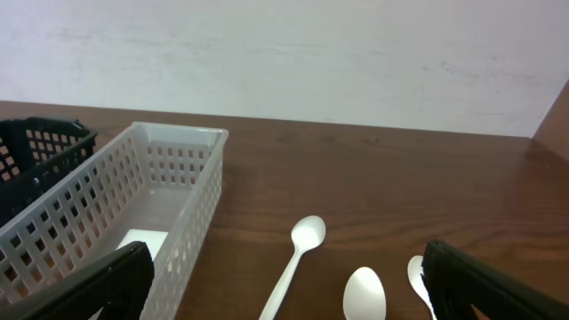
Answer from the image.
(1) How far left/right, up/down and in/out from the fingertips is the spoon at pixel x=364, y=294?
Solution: right by 3.0 inches, down by 6.1 inches, forward by 4.7 inches
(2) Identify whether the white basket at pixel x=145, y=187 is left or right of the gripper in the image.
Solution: left
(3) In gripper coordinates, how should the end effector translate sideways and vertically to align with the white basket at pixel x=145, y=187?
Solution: left by 7.3 inches, down by 4.9 inches
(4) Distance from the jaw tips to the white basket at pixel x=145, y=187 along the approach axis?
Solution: 10.3 inches
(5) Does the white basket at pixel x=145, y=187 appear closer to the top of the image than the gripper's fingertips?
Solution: yes
